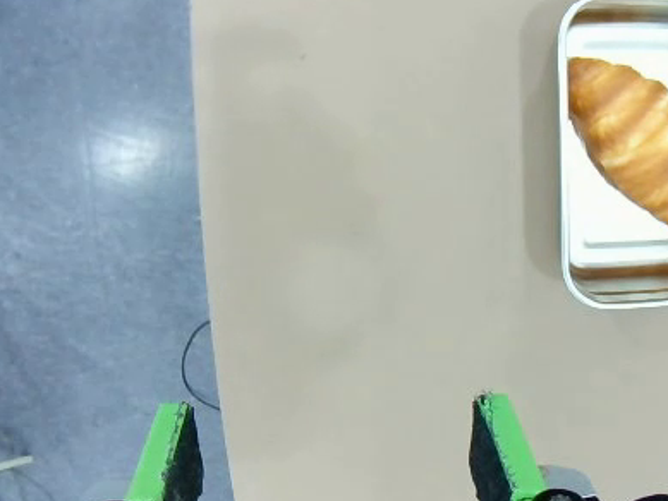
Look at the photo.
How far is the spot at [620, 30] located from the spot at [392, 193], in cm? Looks like 18.6 centimeters.
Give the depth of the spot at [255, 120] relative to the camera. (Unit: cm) The depth is 40.4 centimeters.
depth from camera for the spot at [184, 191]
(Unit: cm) 137.8 centimeters, roughly.
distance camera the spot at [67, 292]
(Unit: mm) Roughly 1483 millimeters from the viewpoint.
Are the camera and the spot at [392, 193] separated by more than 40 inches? No
